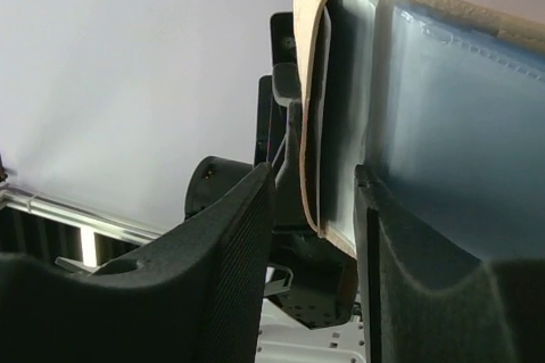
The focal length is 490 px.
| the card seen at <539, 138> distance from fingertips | 0.067 meters |
